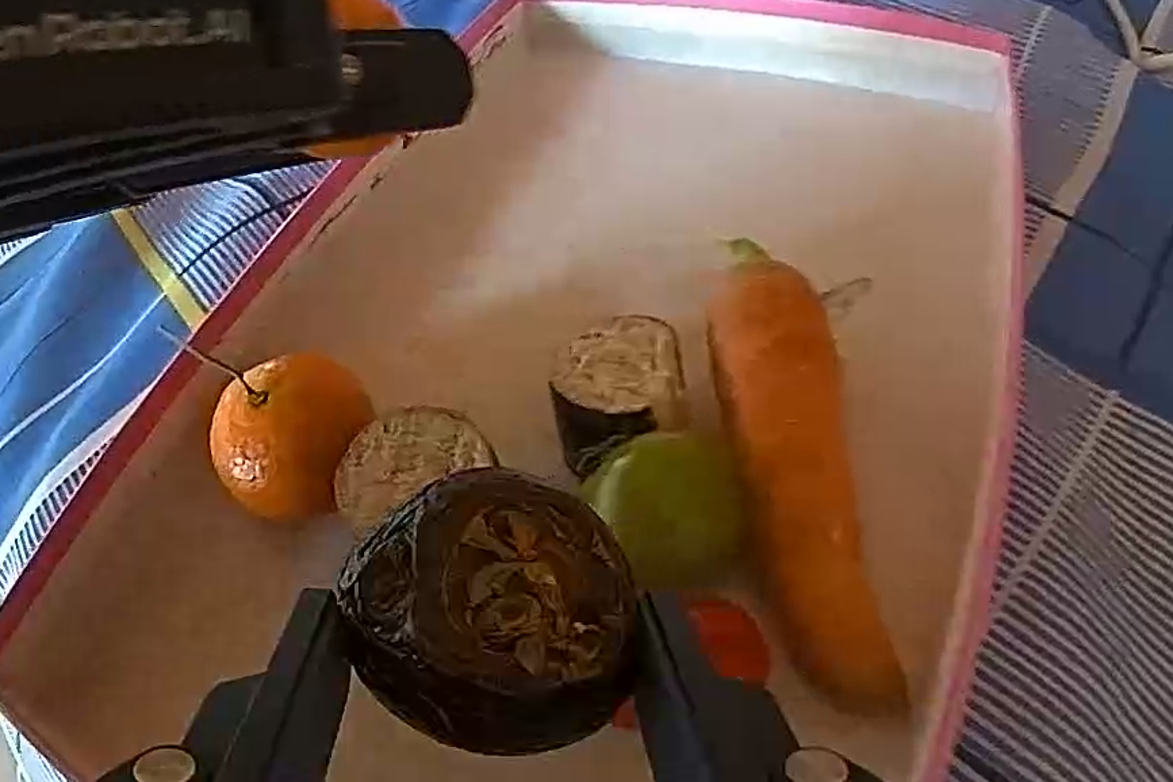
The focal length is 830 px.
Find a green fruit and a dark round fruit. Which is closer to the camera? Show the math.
Green fruit: at (675, 506), depth ≈ 14.6 cm
Dark round fruit: at (493, 610), depth ≈ 10.5 cm
Depths: 10.5 < 14.6
Closer to the camera: dark round fruit
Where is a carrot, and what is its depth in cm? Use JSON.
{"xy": [797, 445], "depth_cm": 15.2}
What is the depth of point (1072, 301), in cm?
18.5
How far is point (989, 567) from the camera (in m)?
0.123
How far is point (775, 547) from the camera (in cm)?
14.7
